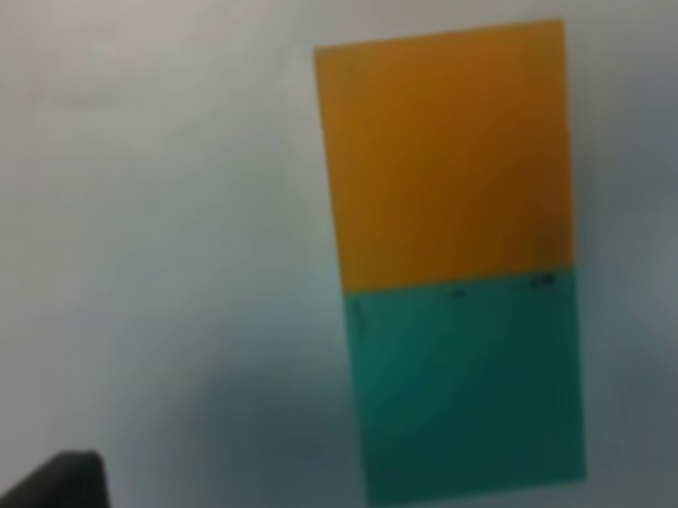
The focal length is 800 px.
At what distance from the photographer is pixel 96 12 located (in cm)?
15.9

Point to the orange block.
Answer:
[438, 152]

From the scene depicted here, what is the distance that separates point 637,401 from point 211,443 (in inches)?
3.73

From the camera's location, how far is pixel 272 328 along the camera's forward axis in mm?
171

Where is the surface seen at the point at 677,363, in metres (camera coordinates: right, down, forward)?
(0.075, 0.024, 0.177)

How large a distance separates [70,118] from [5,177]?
17 millimetres

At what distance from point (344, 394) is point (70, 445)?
59mm

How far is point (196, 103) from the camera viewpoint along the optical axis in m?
0.162

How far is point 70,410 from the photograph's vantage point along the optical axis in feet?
0.560

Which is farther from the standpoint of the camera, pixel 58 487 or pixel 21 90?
pixel 21 90

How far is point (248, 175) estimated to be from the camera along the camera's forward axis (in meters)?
0.165

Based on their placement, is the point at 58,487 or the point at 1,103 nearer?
the point at 58,487

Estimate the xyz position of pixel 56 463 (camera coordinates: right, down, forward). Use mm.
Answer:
(-39, 29, 112)

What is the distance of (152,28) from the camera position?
16.0 cm

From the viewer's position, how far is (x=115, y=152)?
16.2 cm

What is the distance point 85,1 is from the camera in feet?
0.519

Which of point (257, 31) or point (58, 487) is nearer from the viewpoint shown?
point (58, 487)
